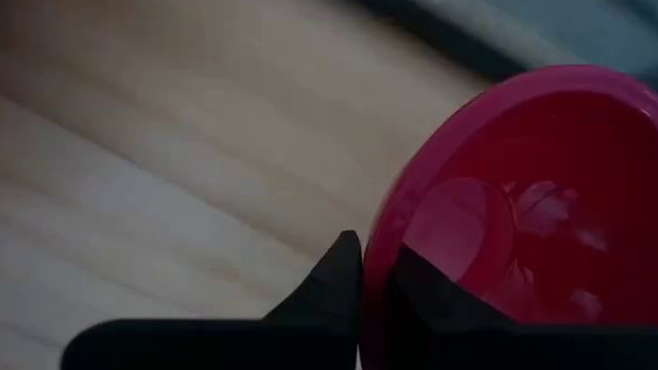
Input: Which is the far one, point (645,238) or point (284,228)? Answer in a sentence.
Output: Point (284,228) sits farther back.
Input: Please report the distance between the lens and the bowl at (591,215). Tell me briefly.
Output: About 118mm from the camera.
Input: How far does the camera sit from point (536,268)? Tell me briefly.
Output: 121mm or so.
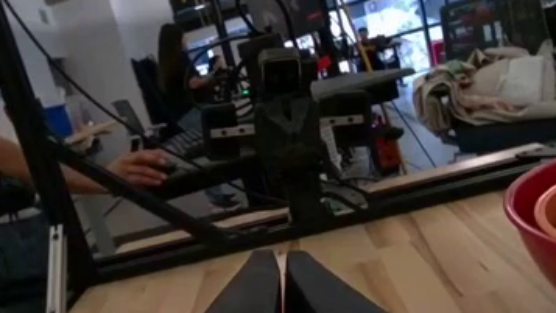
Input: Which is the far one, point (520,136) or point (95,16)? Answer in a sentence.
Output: Point (95,16) sits farther back.
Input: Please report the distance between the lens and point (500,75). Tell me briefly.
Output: About 2164mm from the camera.
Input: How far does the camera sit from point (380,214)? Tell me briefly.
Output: 728mm or so.
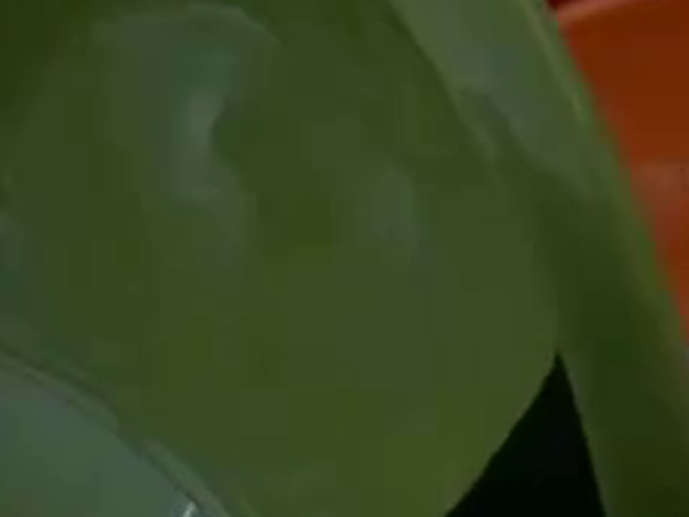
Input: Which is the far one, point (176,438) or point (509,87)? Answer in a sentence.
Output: Point (176,438) sits farther back.
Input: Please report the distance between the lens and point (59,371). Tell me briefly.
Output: About 163mm from the camera.
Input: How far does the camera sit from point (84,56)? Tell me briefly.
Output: 145mm or so.
